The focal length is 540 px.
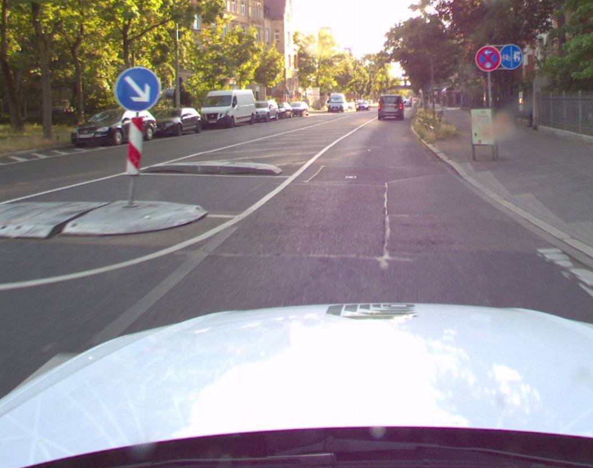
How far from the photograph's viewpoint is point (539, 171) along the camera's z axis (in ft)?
34.6

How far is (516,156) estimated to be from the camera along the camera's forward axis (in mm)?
13062

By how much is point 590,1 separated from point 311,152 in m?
9.60

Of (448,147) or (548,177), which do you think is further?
(448,147)

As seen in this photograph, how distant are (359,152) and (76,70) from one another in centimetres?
2174

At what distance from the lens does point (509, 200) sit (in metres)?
8.48

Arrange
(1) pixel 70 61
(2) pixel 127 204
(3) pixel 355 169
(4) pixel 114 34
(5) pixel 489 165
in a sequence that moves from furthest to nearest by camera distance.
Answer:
(1) pixel 70 61
(4) pixel 114 34
(3) pixel 355 169
(5) pixel 489 165
(2) pixel 127 204

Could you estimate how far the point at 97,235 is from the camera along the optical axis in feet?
22.5

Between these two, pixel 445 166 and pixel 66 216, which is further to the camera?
pixel 445 166

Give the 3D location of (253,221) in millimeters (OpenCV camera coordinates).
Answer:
(-527, -204, 7551)

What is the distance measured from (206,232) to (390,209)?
279 cm

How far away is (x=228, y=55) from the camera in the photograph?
38.0 m

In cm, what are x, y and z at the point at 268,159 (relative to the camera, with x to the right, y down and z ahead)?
(-72, -205, 1505)

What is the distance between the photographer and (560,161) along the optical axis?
1158cm

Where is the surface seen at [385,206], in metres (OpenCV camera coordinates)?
(1.44, -0.43, 8.51)

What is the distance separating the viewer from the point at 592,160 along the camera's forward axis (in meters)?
11.2

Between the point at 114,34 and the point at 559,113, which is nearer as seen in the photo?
the point at 559,113

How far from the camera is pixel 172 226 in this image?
7.12 metres

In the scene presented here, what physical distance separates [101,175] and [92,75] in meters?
20.7

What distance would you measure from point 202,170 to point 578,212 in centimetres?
770

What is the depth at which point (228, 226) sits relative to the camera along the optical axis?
7319 millimetres

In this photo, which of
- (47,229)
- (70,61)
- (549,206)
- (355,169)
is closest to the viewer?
(47,229)

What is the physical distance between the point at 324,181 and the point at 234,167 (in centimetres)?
246
